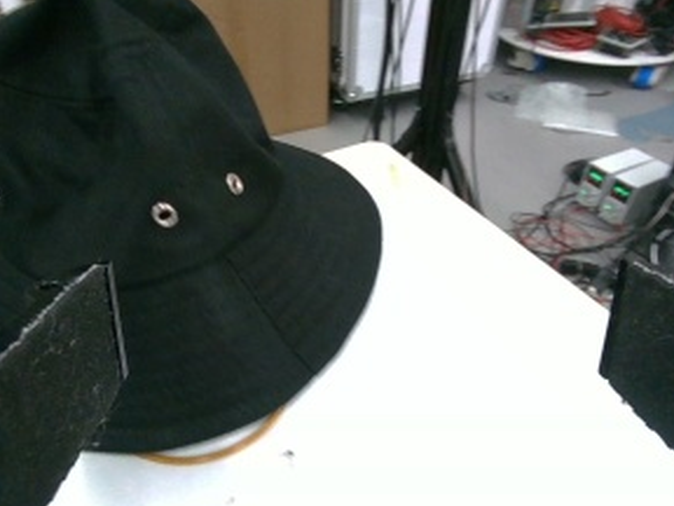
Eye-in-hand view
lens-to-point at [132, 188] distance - 20.0 cm
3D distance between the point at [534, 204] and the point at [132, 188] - 178.0 cm
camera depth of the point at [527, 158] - 204.8 cm
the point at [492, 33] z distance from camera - 232.1 cm
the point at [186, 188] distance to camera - 19.3 cm
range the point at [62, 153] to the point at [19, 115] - 2.3 cm
